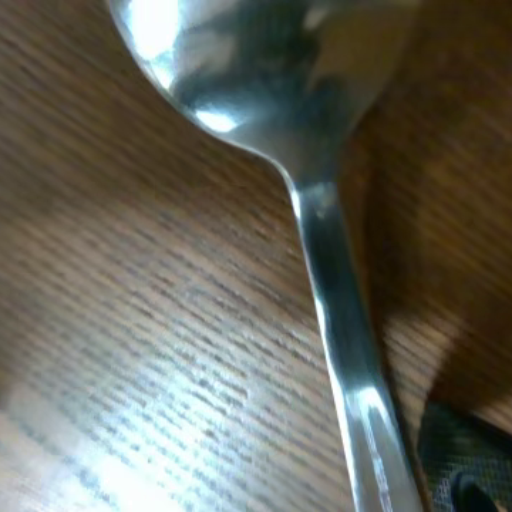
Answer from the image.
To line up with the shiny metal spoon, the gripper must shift right.
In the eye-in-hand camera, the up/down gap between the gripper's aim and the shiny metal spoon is 68 mm up.
